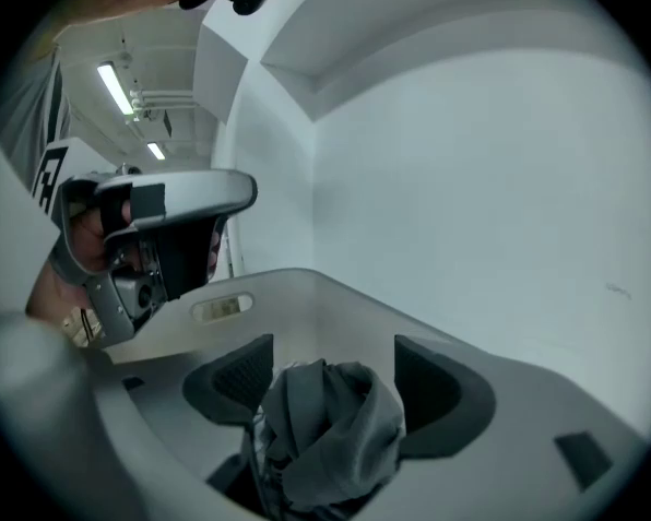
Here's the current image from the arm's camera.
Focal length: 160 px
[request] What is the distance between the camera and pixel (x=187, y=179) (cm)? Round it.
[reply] 7 centimetres.
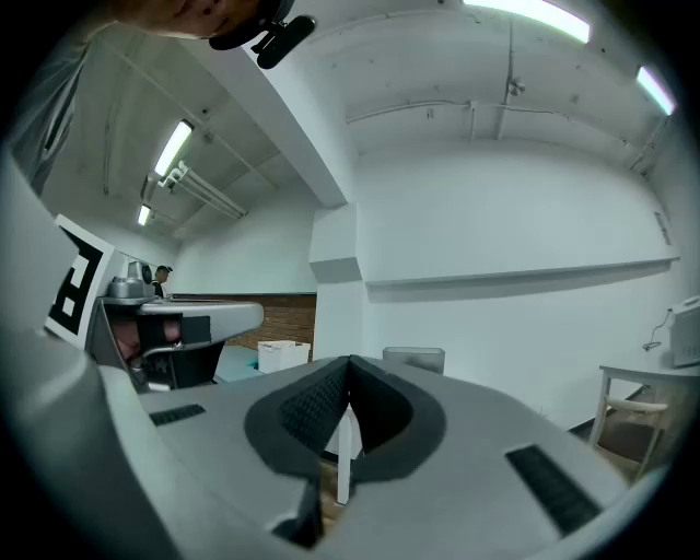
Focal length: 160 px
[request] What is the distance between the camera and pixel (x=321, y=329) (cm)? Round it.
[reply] 124 centimetres.
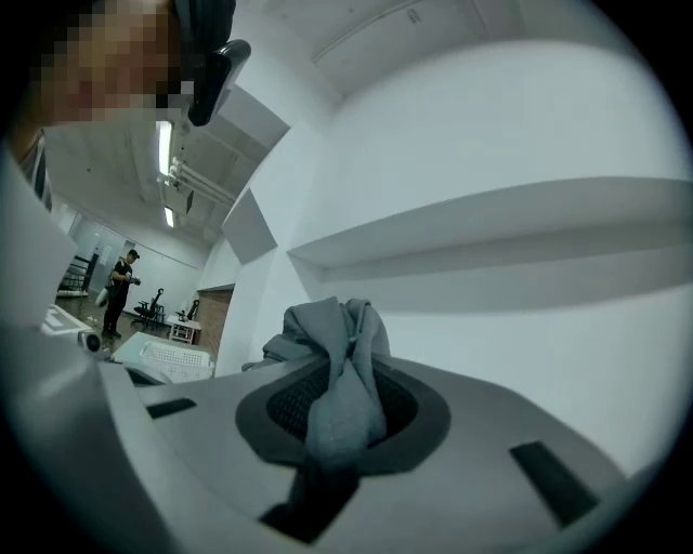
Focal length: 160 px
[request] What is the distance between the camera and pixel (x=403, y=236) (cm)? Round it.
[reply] 32 centimetres.
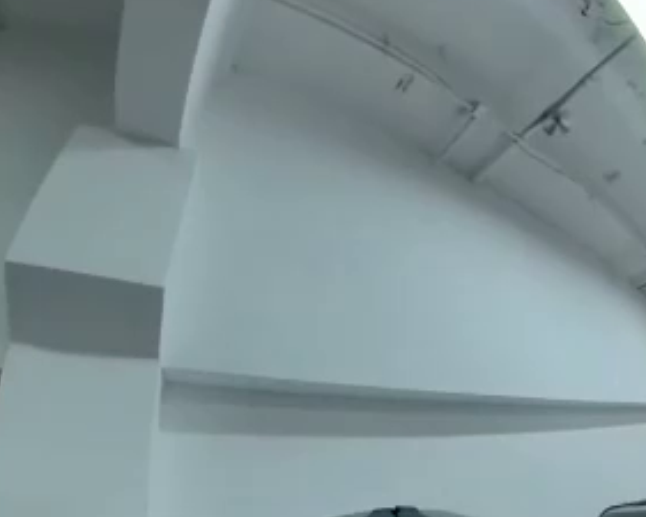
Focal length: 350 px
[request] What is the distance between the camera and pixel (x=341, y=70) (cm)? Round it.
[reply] 183 centimetres.
